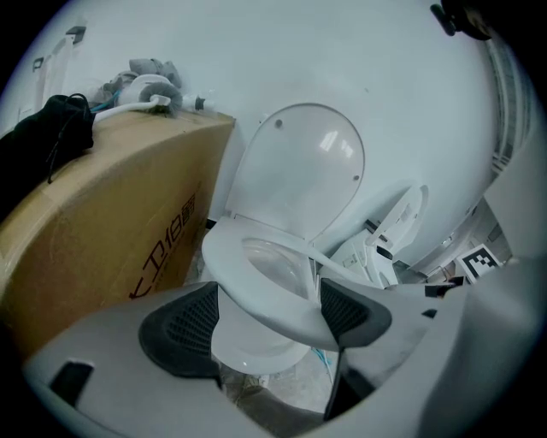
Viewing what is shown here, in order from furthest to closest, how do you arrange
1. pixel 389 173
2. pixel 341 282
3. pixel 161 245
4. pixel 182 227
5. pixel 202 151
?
pixel 389 173
pixel 182 227
pixel 202 151
pixel 161 245
pixel 341 282

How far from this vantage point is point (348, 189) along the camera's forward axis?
374mm

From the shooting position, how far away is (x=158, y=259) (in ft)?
0.73

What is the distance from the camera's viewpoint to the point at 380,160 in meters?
0.52

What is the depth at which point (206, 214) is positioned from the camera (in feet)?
2.09

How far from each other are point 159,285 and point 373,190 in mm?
1025

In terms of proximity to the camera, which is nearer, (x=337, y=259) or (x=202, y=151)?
(x=202, y=151)

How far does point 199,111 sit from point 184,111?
0.172ft

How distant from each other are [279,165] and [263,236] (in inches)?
8.78

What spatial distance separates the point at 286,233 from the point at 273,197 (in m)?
0.15

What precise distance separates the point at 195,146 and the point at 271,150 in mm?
175

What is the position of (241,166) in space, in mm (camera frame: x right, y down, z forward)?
(-80, -135, 315)

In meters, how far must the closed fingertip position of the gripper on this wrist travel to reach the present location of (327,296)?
0.05

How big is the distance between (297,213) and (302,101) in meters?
0.42

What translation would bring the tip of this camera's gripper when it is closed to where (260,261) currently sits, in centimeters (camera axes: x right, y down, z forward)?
(-5.8, 11.9, 39.7)

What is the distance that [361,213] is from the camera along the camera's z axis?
2.494 feet

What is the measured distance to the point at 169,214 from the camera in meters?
0.23

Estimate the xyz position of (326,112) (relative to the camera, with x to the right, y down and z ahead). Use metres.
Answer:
(0.132, -0.259, 0.249)

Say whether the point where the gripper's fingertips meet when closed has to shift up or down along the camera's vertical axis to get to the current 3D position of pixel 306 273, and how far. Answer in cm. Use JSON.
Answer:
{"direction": "down", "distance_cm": 13.4}

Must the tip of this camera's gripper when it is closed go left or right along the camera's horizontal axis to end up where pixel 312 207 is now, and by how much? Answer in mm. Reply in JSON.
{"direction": "right", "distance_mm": 121}

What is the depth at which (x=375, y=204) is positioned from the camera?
0.71 metres

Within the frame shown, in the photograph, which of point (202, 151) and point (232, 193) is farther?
point (232, 193)

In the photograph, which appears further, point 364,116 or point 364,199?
point 364,199

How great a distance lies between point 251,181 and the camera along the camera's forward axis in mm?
346

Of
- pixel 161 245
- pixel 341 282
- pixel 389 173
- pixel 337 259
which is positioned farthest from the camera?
pixel 337 259

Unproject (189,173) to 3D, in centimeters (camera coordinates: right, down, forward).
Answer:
(-19.2, -10.5, 26.0)

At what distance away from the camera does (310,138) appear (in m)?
0.29
